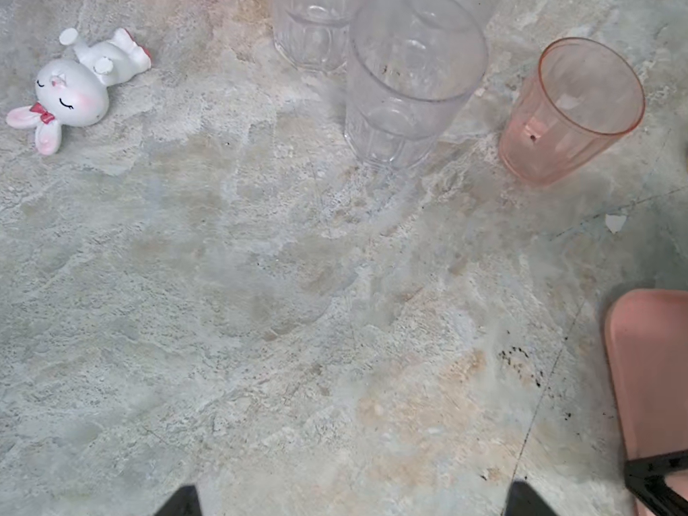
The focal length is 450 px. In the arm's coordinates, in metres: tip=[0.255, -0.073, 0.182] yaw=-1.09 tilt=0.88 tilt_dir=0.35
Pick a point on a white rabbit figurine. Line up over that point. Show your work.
White rabbit figurine: pixel (75, 85)
Going straight down, the gripper lands at: (302, 473)
Gap right in the image ≈ -0.152 m
Gap up in the image ≈ 0.210 m
Image right, in the arm's axes = (cos(yaw), sin(yaw)) = (cos(-1.09), sin(-1.09)) = (0.462, -0.887)
Image up, in the arm's axes = (-sin(yaw), cos(yaw)) = (0.887, 0.462)
Move = gap right * image right + gap up * image up = -0.152 * (0.462, -0.887) + 0.210 * (0.887, 0.462) = (0.116, 0.232) m
New position = tip + move = (0.255, -0.073) + (0.116, 0.232) = (0.371, 0.159) m
Distance to move = sqrt(0.116^2 + 0.232^2) = 0.259 m
Lined up before the move (within 0.02 m)? 0.259 >= 0.02, so no
